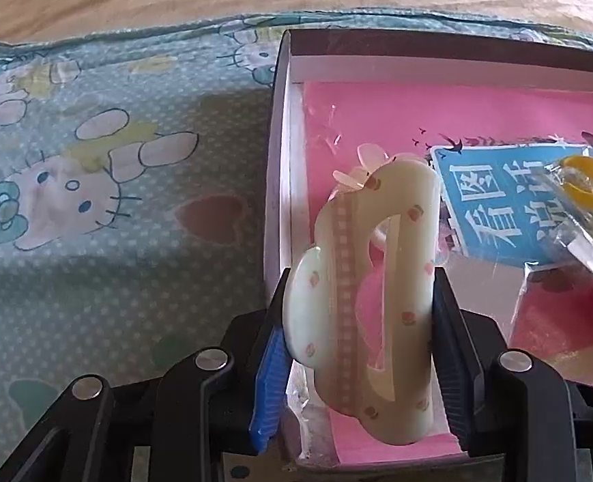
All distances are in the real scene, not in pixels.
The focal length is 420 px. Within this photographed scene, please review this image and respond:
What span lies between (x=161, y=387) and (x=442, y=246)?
0.140 metres

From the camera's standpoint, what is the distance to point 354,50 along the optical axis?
23.6 cm

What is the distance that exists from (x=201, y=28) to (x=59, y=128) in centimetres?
13.6

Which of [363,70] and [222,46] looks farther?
[222,46]

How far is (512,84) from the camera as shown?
24.6 cm

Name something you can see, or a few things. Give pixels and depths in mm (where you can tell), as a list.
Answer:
- box (498, 50): 233 mm
- hair clip (372, 292)

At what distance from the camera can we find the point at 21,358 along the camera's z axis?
0.517 feet

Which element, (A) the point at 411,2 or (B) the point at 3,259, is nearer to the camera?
(B) the point at 3,259

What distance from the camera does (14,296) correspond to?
17.1 centimetres

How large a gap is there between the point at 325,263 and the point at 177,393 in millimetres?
47

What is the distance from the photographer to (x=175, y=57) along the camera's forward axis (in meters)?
0.273

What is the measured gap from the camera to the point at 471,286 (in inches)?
6.16

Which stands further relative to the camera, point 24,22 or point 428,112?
point 24,22

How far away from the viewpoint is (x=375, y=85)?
246mm

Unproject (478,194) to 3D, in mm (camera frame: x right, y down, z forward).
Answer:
(91, -22, 195)

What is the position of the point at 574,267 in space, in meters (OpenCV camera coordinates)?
(0.130, 0.017, 0.168)

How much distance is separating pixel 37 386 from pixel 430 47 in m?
0.284

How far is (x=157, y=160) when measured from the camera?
21.2 cm
